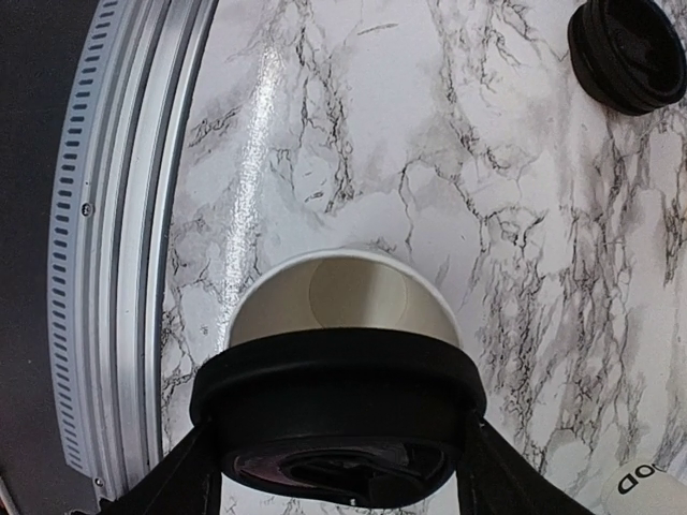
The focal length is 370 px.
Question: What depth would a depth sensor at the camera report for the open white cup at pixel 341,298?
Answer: 220 mm

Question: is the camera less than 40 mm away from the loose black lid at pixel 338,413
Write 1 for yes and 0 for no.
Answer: 0

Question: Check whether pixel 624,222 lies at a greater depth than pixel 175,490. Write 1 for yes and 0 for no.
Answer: 1

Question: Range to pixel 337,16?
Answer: 219 mm

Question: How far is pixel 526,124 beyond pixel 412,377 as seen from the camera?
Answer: 141 mm

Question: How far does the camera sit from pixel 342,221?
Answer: 231 mm

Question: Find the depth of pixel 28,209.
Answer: 259 mm

